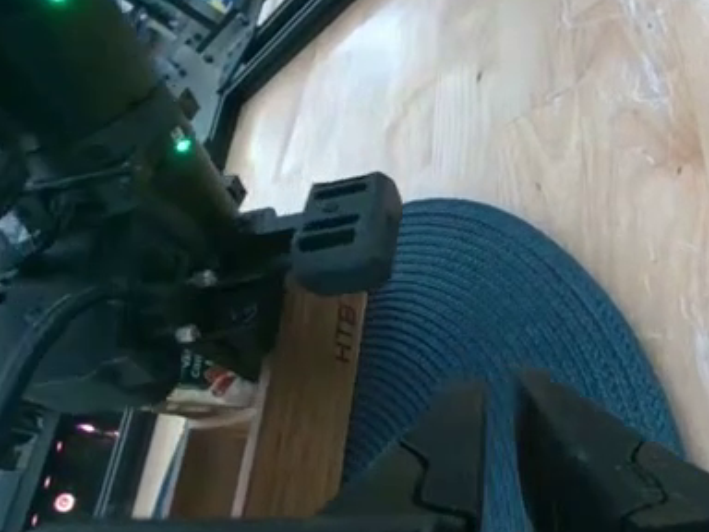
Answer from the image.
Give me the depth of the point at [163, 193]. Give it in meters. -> About 0.221 m
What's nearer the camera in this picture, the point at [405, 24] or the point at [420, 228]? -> The point at [420, 228]
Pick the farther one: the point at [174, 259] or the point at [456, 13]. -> The point at [456, 13]
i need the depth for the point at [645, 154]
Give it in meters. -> About 0.211 m
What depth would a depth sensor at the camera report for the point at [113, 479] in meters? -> About 0.465 m
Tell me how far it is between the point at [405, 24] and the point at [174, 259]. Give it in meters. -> About 0.272 m
